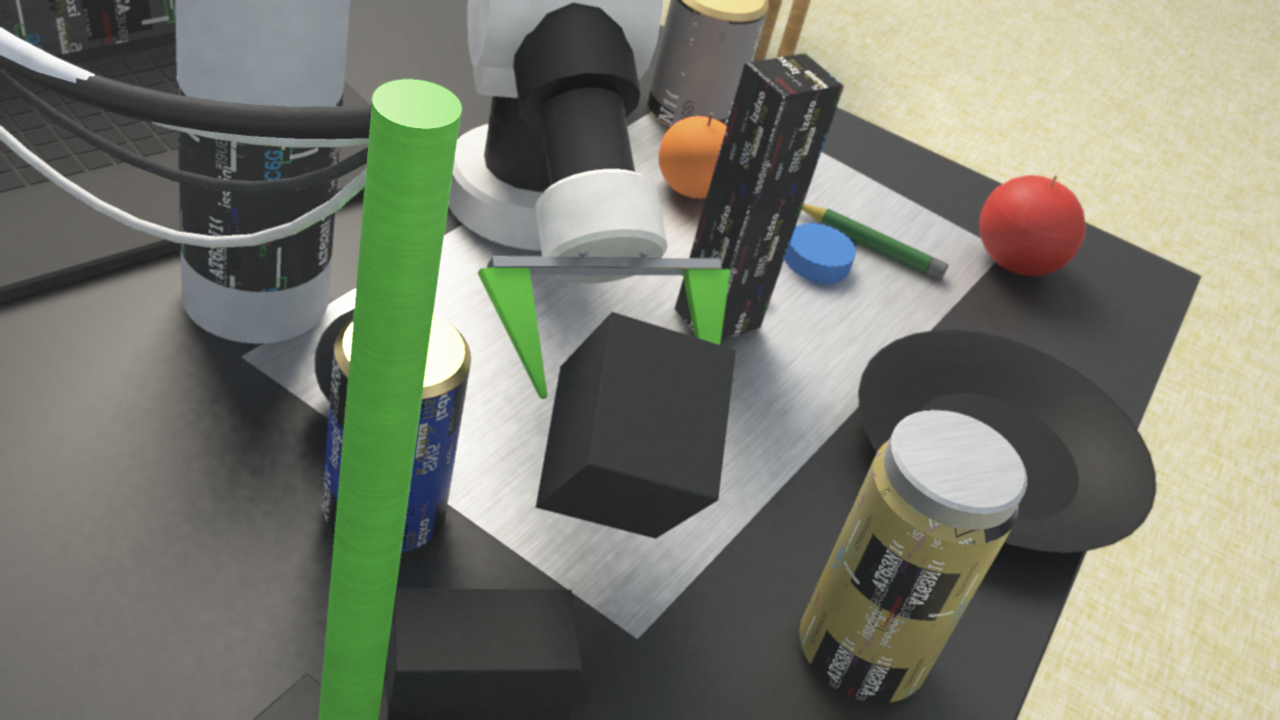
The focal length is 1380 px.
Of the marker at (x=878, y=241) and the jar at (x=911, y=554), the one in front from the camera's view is the jar.
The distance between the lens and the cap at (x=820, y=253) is 98.4 cm.
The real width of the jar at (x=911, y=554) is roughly 6.9 cm.
